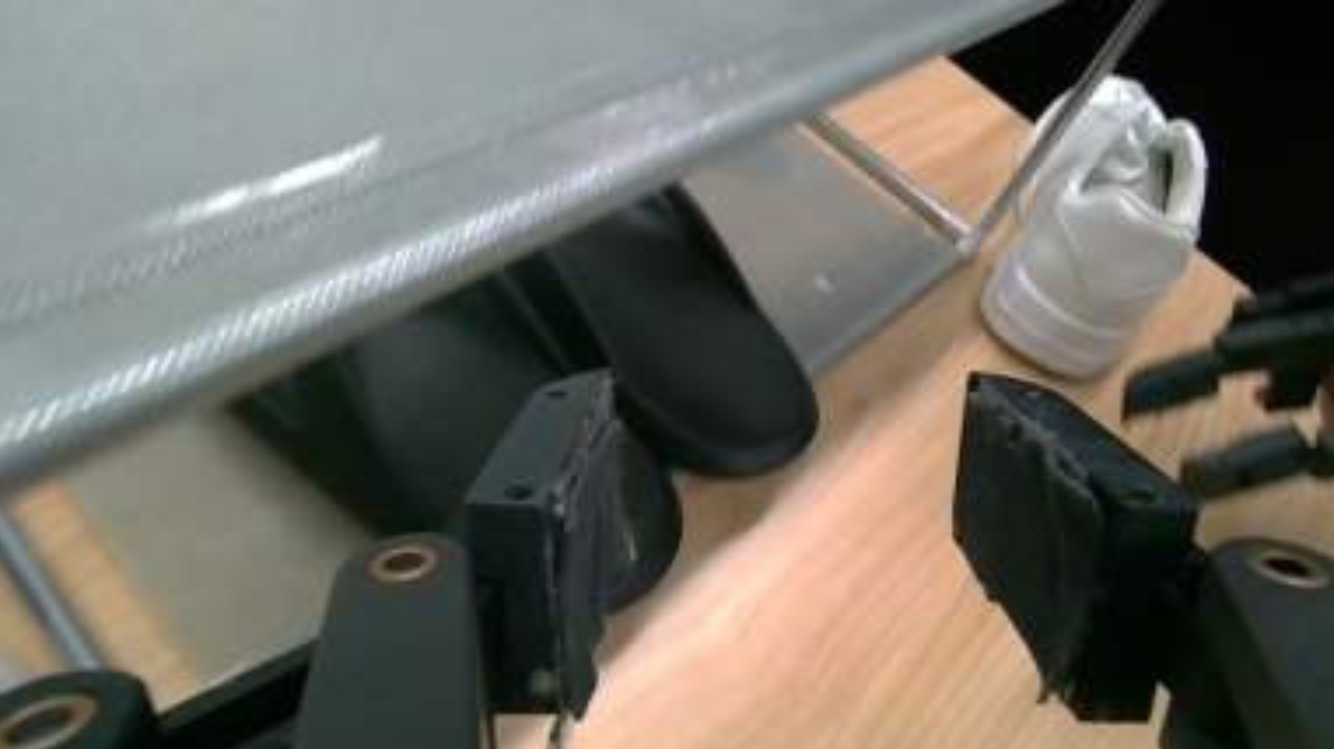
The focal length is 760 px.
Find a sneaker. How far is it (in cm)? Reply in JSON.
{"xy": [1097, 253], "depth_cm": 37.3}
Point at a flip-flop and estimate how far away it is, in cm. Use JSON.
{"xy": [635, 292], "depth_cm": 34.0}
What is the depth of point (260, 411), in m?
0.276
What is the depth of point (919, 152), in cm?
52.4
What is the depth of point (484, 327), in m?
0.307
